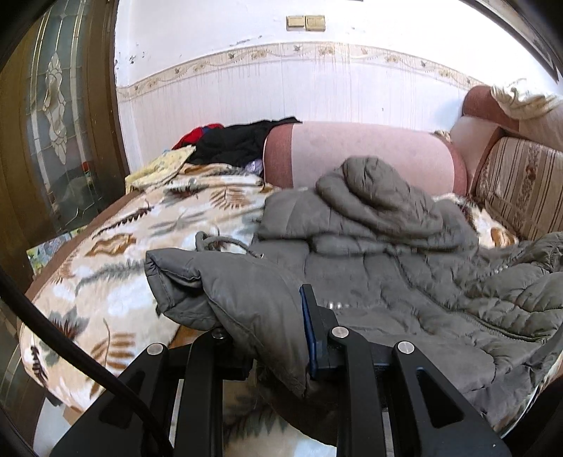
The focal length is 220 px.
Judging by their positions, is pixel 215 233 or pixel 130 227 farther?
pixel 130 227

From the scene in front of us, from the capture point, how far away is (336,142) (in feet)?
2.208

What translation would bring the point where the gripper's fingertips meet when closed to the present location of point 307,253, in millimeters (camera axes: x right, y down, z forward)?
(46, -4, 223)

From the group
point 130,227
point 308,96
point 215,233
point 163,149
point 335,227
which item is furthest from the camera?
point 163,149

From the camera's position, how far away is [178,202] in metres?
0.620

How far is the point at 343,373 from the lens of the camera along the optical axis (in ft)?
0.200

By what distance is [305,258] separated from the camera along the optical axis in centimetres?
34.5

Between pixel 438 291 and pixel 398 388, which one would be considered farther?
pixel 438 291

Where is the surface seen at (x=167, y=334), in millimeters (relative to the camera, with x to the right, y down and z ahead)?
(-155, 137, 247)

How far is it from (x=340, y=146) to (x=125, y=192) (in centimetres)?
118.2

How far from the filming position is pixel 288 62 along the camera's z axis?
0.736m

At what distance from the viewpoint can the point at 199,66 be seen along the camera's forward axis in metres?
0.767

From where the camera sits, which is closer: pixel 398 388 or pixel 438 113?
pixel 398 388

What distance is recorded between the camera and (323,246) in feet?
1.146

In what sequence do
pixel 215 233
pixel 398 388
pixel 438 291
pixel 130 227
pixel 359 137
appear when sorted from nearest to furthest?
1. pixel 398 388
2. pixel 438 291
3. pixel 215 233
4. pixel 130 227
5. pixel 359 137

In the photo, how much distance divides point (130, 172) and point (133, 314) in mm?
1116

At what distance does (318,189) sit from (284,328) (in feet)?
1.365

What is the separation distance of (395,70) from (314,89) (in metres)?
0.411

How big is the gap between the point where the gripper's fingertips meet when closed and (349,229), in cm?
25.8

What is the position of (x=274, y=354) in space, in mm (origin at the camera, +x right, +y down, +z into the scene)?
(-2, 44, 71)

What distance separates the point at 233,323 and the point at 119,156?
132.2 centimetres

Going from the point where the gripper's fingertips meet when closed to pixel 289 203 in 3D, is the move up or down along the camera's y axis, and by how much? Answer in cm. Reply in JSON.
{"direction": "up", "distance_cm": 9.7}

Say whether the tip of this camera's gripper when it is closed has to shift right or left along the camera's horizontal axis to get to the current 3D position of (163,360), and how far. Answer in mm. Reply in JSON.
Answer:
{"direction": "left", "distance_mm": 42}

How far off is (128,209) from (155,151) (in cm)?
62.1

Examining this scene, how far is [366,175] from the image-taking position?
0.392 meters

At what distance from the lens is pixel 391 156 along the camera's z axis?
0.641 metres

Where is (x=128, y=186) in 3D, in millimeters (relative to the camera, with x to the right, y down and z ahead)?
(-671, -213, 774)
